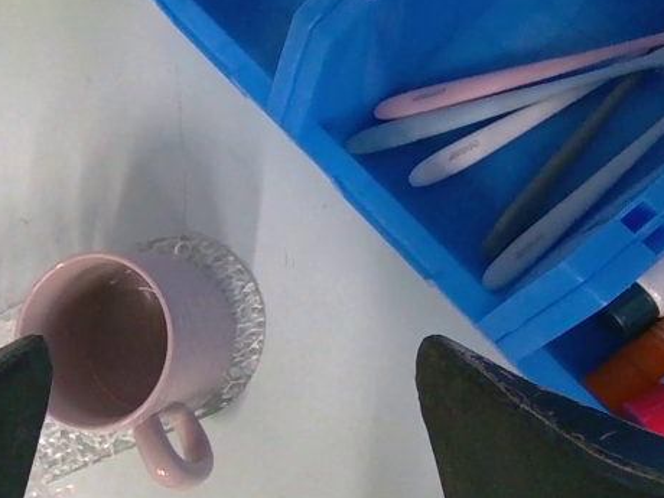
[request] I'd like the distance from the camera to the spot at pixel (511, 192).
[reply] 14.2 in
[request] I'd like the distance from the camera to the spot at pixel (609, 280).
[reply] 9.7 in
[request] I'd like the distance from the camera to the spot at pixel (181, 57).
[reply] 15.9 in
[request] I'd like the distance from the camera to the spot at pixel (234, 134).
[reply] 15.4 in
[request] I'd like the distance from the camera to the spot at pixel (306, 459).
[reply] 14.2 in
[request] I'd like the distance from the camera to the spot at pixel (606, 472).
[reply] 3.1 in
